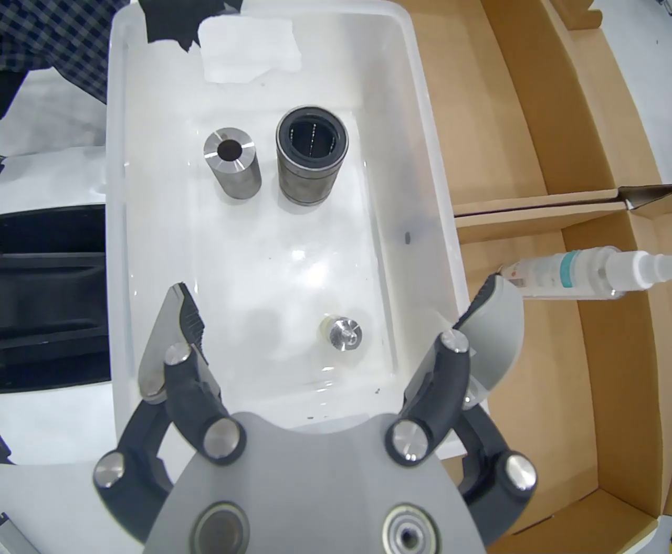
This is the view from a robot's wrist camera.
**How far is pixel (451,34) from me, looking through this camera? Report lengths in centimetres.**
Approx. 29.0 centimetres.

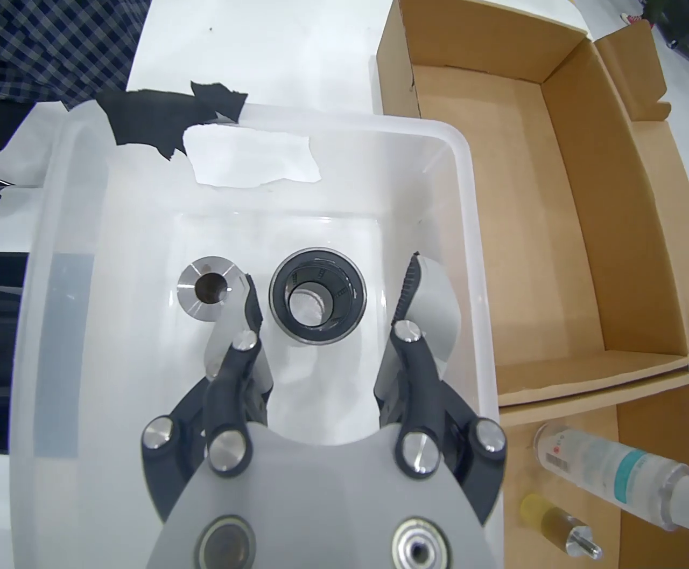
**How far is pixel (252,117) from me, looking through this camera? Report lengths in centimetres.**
Approx. 12.1 centimetres.

